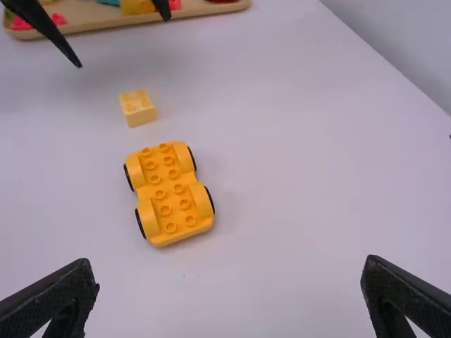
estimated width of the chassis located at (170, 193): 5 centimetres
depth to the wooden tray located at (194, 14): 43 centimetres
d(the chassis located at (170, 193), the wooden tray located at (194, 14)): 34 centimetres
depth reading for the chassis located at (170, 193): 23 centimetres
